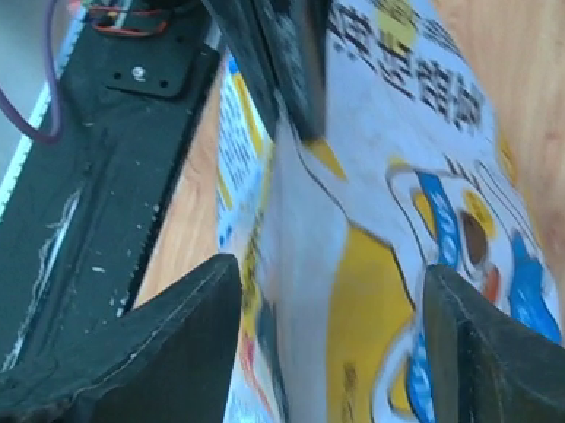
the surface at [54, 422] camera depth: 6.4 cm
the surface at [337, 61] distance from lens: 19.4 cm
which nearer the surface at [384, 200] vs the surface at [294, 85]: the surface at [294, 85]
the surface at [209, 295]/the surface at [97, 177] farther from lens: the surface at [97, 177]
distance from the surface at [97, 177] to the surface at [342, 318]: 36.1 cm
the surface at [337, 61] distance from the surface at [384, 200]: 4.6 cm
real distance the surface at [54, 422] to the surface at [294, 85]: 10.4 cm
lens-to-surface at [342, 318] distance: 16.8 cm
